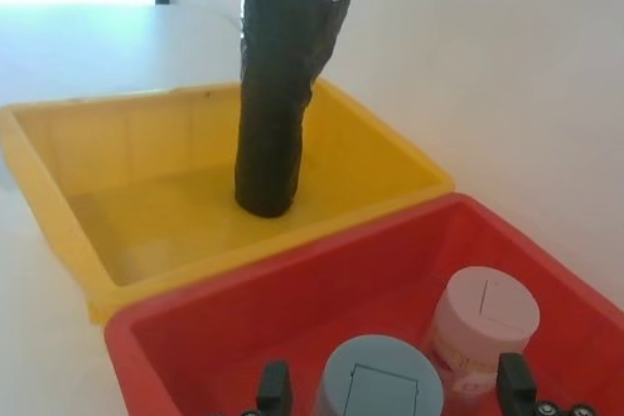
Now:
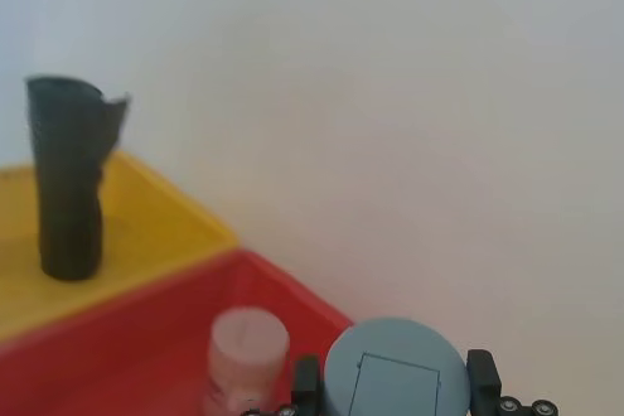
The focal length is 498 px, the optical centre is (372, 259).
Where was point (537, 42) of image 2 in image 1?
out of view
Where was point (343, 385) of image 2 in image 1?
moved
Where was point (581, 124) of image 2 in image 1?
out of view
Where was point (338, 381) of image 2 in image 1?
moved
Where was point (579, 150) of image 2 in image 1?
out of view
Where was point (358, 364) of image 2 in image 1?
moved
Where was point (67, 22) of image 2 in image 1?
out of view
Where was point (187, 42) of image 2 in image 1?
out of view
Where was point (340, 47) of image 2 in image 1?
out of view
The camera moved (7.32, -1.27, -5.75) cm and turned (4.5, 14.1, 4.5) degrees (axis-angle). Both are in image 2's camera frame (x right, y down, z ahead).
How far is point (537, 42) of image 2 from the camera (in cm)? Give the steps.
Same point in image 1: out of view, so can't triangulate
Depth by eye ≈ 29.6 cm
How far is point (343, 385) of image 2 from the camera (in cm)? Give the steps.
Same point in image 1: it moved, so can't triangulate
Depth by eye ≈ 16.0 cm
